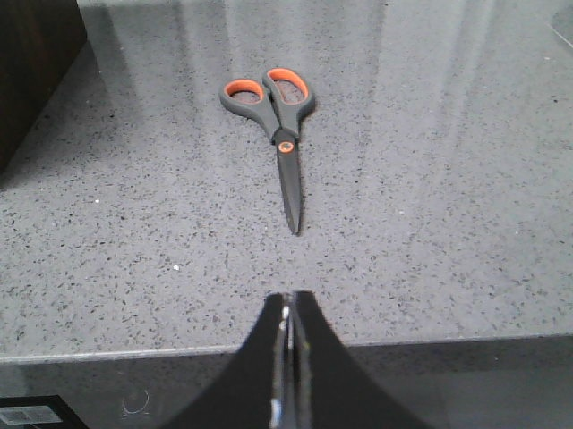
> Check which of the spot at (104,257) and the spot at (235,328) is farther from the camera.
spot at (104,257)
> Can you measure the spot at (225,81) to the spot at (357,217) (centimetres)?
21.0
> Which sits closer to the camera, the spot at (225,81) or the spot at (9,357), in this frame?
spot at (9,357)
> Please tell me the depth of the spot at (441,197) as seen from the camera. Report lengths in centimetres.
29.7
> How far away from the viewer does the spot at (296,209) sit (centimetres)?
28.2
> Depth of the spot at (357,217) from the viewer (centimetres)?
28.4
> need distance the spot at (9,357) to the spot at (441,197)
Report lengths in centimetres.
26.7
